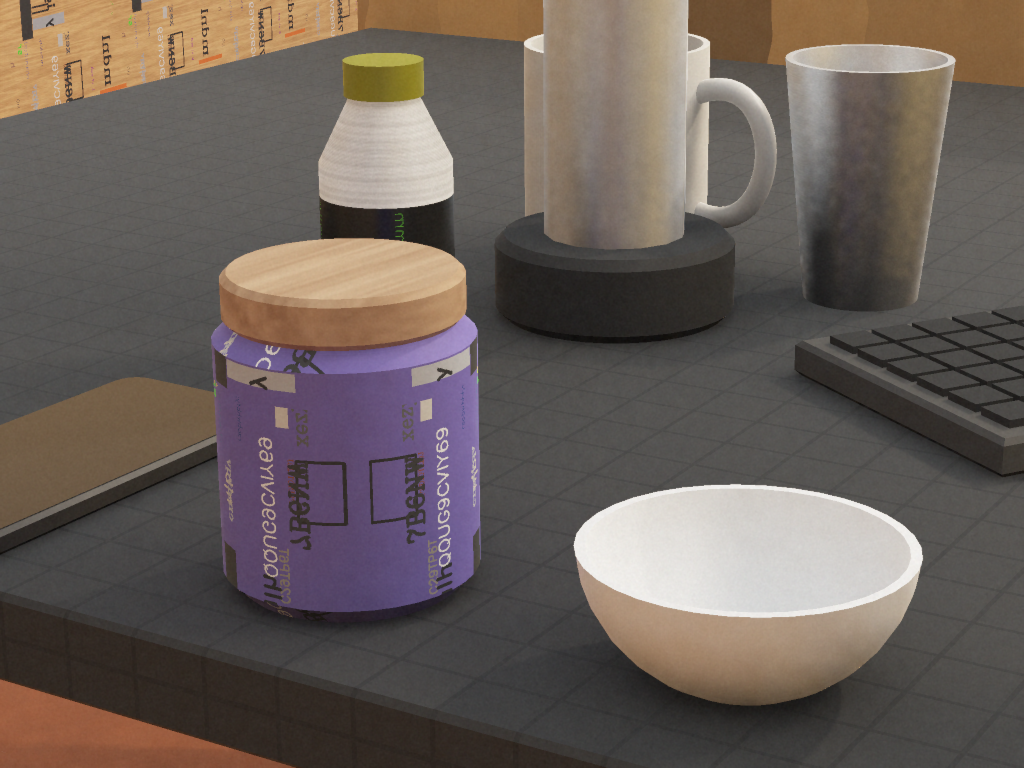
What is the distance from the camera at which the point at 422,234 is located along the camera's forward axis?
816 mm

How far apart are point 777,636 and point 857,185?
0.40 m

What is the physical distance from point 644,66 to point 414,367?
0.994 feet

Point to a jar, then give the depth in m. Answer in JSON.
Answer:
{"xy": [347, 428], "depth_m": 0.615}

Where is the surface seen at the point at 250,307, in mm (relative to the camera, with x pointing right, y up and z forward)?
(-73, 21, 617)

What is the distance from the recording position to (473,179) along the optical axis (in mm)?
1184

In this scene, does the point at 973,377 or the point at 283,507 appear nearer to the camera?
the point at 283,507

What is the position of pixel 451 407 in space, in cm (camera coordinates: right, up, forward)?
(-1.7, -0.7, 63.0)

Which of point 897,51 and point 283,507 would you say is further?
point 897,51

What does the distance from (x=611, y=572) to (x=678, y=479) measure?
0.452ft

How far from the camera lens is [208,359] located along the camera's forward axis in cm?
88.2

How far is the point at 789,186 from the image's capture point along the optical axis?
116.2 centimetres

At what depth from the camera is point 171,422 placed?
785 mm

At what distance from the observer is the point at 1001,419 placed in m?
0.76

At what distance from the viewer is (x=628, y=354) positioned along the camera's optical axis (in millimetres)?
884

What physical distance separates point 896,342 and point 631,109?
0.471 feet

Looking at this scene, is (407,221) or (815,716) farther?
(407,221)

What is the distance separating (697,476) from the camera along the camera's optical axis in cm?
75.2
